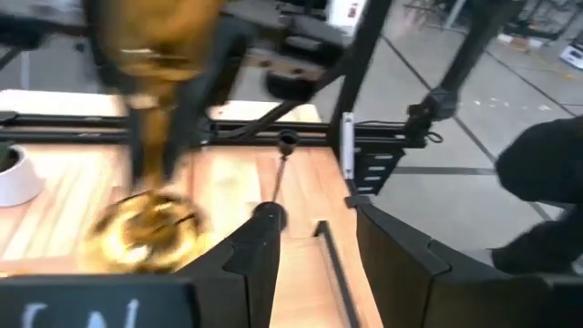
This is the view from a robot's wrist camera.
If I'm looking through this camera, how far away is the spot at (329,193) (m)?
From where the picture was taken, the spot at (329,193) is about 0.637 m away.
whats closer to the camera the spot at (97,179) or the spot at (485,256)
In this photo, of the spot at (97,179) and the spot at (485,256), the one closer to the camera is the spot at (97,179).
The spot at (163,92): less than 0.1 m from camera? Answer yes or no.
Yes
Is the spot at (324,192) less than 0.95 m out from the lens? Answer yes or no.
Yes
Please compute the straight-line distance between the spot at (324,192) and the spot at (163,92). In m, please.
The distance separating the spot at (324,192) and the spot at (163,92) is roughly 0.567 m.
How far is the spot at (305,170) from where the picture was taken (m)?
The image puts the spot at (305,170) at a depth of 0.675 m.
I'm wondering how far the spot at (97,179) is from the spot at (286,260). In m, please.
The spot at (97,179) lies at a distance from the spot at (286,260) of about 0.421 m.
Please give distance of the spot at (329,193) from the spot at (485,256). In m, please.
The segment joining the spot at (329,193) and the spot at (485,256) has a length of 0.586 m.
